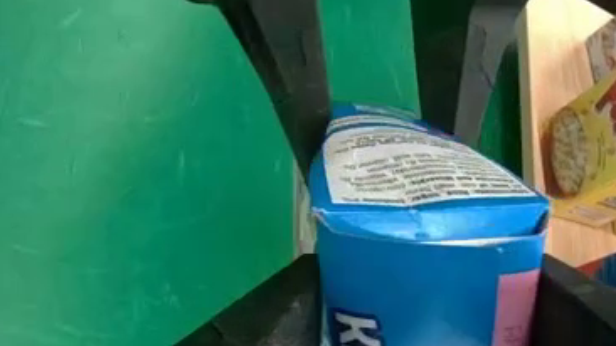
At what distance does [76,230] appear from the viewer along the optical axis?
274mm

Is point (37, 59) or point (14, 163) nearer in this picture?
point (14, 163)

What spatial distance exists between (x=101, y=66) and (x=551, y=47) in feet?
1.034

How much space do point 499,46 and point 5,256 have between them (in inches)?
9.01

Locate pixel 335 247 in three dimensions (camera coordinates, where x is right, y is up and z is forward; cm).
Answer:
(0.5, -1.2, 8.5)

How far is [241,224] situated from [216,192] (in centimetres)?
2.2

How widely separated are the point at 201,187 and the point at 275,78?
0.178m

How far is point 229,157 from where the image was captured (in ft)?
1.044

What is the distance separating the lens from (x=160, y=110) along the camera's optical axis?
0.315 meters

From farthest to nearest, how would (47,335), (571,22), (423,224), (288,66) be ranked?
(571,22) > (47,335) > (288,66) > (423,224)

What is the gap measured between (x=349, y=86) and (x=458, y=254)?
0.987 ft

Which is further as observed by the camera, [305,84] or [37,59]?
[37,59]

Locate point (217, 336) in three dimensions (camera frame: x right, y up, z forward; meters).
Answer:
(-0.011, -0.021, 0.072)

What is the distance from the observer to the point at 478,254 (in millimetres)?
80

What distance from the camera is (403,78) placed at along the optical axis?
1.295 ft

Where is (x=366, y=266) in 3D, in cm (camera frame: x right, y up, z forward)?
(0.9, -1.4, 8.3)

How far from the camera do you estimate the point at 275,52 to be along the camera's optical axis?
13.1 centimetres

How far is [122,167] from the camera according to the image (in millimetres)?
294

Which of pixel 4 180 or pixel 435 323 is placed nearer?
pixel 435 323

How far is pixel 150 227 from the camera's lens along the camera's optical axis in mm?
287

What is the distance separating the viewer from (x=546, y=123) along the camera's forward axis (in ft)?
1.202

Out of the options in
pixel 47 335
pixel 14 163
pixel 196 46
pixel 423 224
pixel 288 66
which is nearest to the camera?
pixel 423 224

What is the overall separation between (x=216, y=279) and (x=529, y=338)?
218mm
